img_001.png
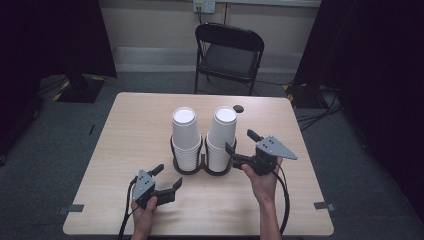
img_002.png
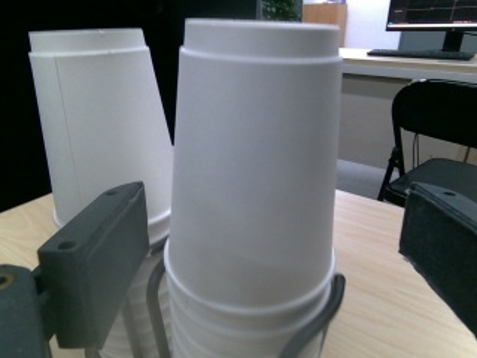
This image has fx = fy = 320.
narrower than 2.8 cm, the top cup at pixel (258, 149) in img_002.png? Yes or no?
no
